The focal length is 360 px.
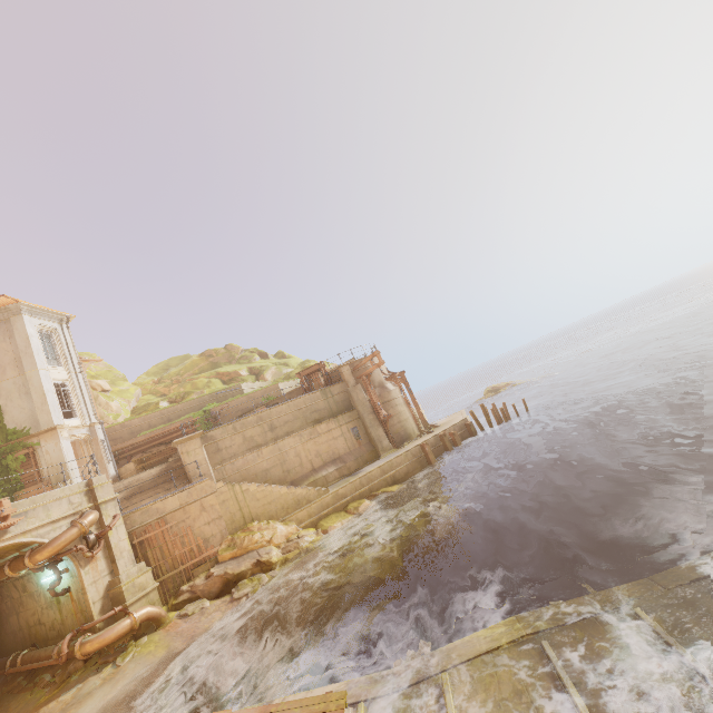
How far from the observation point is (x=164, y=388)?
1523 inches

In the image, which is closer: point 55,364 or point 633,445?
point 633,445

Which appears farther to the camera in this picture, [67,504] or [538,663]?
[67,504]

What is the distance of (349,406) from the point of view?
82.7 ft

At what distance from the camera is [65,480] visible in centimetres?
1424

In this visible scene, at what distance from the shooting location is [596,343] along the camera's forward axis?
66688 mm

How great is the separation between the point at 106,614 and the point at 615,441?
70.6 feet

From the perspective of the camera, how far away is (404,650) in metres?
8.41

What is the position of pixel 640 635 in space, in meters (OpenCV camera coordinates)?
(4.32, 4.26, 5.44)

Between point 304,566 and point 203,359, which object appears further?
point 203,359

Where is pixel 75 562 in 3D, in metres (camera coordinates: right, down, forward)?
(-10.39, 7.59, 13.17)

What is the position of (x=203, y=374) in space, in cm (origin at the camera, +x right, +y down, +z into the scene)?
(-1654, 199, 3850)

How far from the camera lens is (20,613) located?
1516 cm

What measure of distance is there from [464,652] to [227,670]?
8280 mm

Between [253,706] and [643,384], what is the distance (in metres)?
26.8

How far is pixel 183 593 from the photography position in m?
15.0

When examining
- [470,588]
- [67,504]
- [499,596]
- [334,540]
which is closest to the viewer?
[499,596]

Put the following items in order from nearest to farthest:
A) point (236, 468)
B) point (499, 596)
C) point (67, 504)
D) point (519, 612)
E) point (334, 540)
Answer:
1. point (519, 612)
2. point (499, 596)
3. point (67, 504)
4. point (334, 540)
5. point (236, 468)

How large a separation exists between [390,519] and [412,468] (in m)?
5.85

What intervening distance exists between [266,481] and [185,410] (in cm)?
1227

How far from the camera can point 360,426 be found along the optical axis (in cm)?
2483

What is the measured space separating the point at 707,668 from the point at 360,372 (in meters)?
22.5

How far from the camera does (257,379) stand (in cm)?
3881
